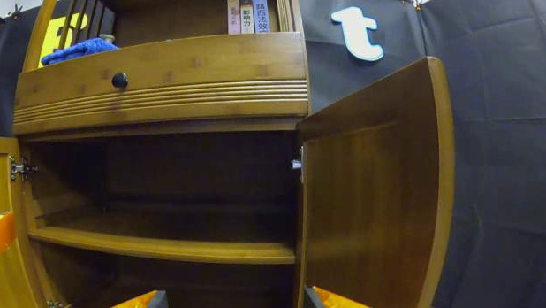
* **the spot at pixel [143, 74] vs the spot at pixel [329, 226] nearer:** the spot at pixel [329, 226]
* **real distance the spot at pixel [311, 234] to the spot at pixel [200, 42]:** 302 mm
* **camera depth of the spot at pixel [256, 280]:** 717 mm
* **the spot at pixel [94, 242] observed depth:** 376 mm
